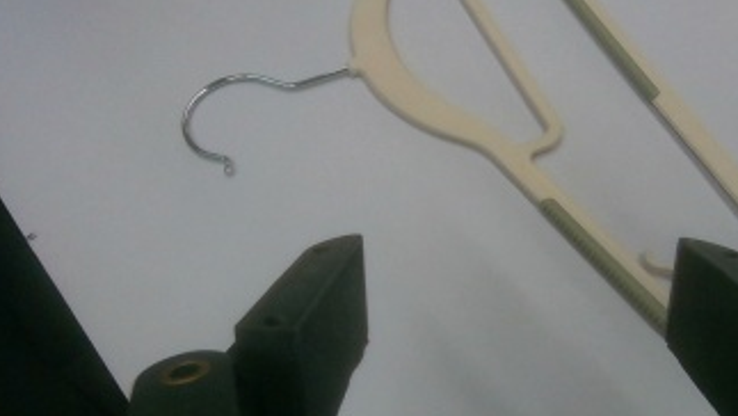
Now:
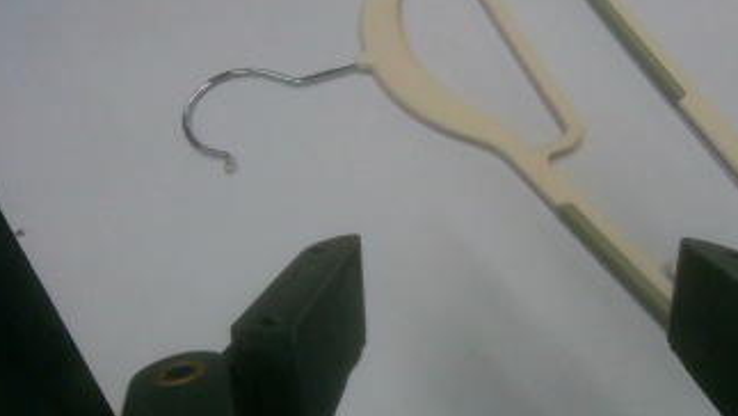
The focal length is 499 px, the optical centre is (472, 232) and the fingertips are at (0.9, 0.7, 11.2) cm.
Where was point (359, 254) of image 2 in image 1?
[362, 254]
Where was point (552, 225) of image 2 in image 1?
[538, 222]
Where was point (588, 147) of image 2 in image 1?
[568, 145]
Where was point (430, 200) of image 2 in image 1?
[422, 199]
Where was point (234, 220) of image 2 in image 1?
[235, 221]
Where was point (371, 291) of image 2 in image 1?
[370, 287]
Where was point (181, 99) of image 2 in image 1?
[179, 103]
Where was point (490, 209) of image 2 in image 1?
[478, 206]
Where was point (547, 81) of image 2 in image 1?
[528, 82]
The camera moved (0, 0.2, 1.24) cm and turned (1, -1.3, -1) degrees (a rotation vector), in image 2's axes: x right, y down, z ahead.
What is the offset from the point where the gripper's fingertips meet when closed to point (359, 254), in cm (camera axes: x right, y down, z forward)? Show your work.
In image 1: (362, 254)
Lens distortion: small
Without the rotation = (362, 254) rotated by (-1, 1.3, 1) degrees = (373, 261)
Disparity in x = 373 - 359 = 14 px
Pixels from centre = 373 - 472 = -99 px
Depth = (focal length · move right - pixels from centre · move ahead) / disparity = (499 · 0 - (-99) · 1.24) / 14 = (0 - (-122.76)) / 14 = 122.76 / 14 = 8.8 cm
Right of the camera = (x - centre x) · depth / focal length = (359 - 472) · 8.8 / 499 = -2.0 cm
Down from the camera = (y - centre y) · depth / focal length = (254 - 232) · 8.8 / 499 = 0.4 cm
From the fingertips = (right, down, depth) - fingertips = (-2.0, 0.4, 8.8) - (0.9, 0.7, 11.2) = (-2.9, -0.3, -2.4) cm
Would closing now pinch that exact spot? maybe
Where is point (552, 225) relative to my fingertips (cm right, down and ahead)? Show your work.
In image 1: (538, 222)
Lens distortion: small
Without the rotation = (538, 222) rotated by (-1, 1.3, 1) degrees = (550, 232)
Disparity in y = 232 - 225 = 7 px, too small to triangulate
Depth ≈ 19.2 cm
Right of the camera = (x - centre x) · depth / focal length = (552 - 472) · 19.2 / 499 = 3.1 cm
Down from the camera = (y - centre y) · depth / focal length = (225 - 232) · 19.2 / 499 = -0.3 cm
From the fingertips = (right, down, depth) - fingertips = (3.1, -0.3, 19.2) - (0.9, 0.7, 11.2) = (2.2, -1.0, 8.0) cm
Would closing now pinch that exact spot? no
